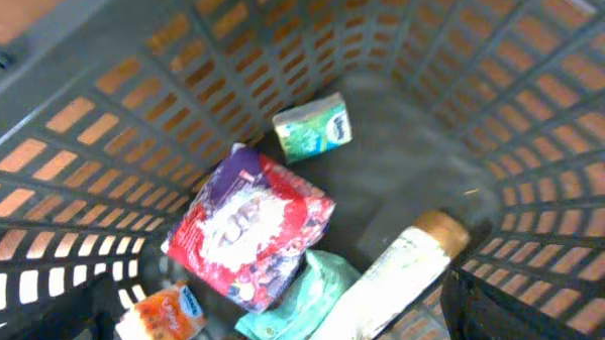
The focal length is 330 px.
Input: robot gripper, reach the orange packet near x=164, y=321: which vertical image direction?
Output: down
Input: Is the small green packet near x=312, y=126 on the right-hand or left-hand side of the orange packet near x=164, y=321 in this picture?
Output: right
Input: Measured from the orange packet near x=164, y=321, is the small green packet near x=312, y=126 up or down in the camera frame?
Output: up
